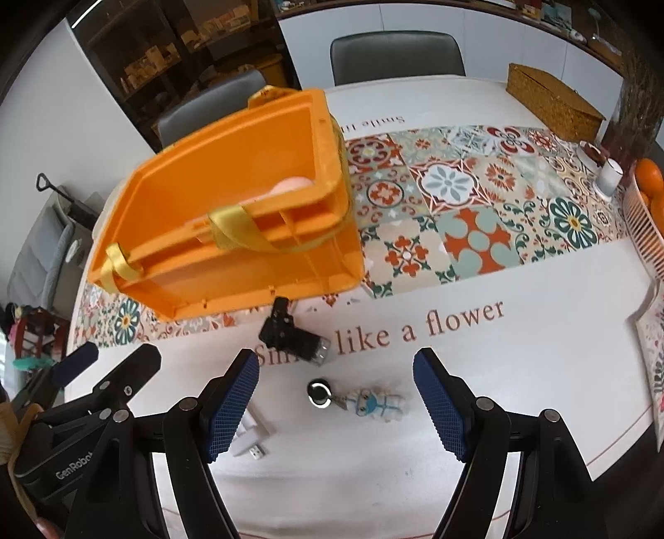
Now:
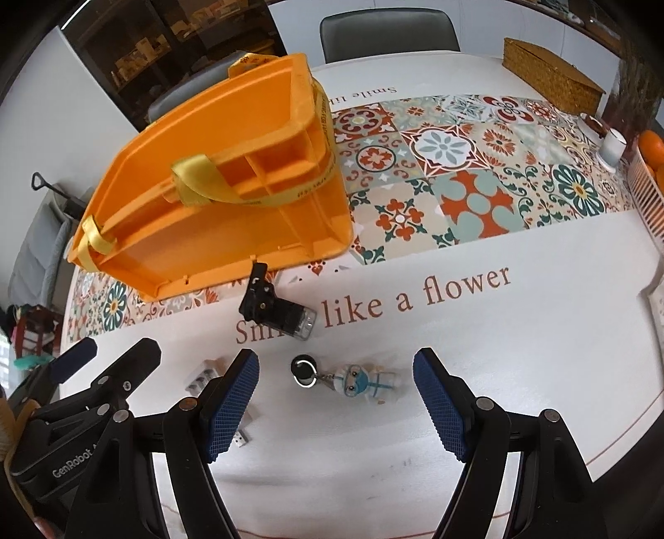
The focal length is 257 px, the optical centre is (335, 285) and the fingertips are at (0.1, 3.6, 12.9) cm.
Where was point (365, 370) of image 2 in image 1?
[374, 393]
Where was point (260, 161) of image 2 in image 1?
[291, 214]
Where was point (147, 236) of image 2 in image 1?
[174, 268]
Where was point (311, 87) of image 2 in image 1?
[335, 138]
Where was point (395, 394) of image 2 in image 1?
[400, 414]
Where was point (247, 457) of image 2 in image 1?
[263, 468]
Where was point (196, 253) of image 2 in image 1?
[216, 281]
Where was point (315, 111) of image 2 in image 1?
[341, 168]
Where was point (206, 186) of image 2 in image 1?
[242, 236]
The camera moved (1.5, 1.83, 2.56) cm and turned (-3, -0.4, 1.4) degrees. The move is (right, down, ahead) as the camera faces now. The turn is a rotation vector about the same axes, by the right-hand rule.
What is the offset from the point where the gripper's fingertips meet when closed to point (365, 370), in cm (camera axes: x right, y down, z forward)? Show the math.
In image 1: (374, 393)
Lens distortion: too large to triangulate
Depth: about 18.9 cm
Right of the camera: about 2.3 cm
Down from the camera: about 6.5 cm
Offset = (right, down, depth) - fingertips = (2.3, 6.5, 18.9) - (0.1, 3.6, 12.9) = (2.2, 2.9, 6.0) cm
Between the fingers? no
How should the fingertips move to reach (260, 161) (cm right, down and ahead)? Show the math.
In image 1: (291, 214)
Lens distortion: too large to triangulate
Depth: about 13.2 cm
Right of the camera: about -4.4 cm
Down from the camera: about -7.2 cm
Offset = (right, down, depth) - fingertips = (-4.4, -7.2, 13.2) - (0.1, 3.6, 12.9) = (-4.5, -10.8, 0.3) cm
Between the fingers? no
